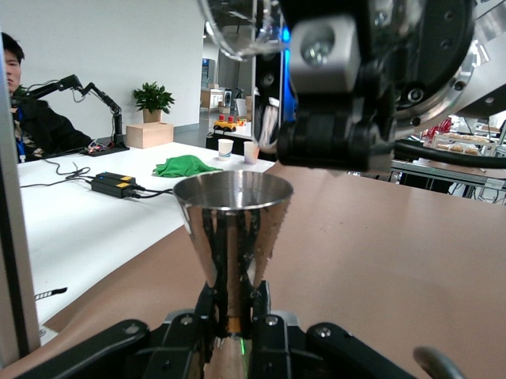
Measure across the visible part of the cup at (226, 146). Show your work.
True size: about 8.9 cm
Endpoints: (226, 139), (226, 159)
Size in the image = 159 - 139 = 20 px
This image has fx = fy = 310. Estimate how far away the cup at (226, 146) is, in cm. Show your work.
Distance from the camera = focal length * true size / size in the image = 310 * 8.9 / 20 = 137.9 cm
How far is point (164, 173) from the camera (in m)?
1.040
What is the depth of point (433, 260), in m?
0.679
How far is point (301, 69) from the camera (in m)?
0.123
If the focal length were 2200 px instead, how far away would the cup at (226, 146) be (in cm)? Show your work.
Distance from the camera = focal length * true size / size in the image = 2200 * 8.9 / 20 = 979.0 cm
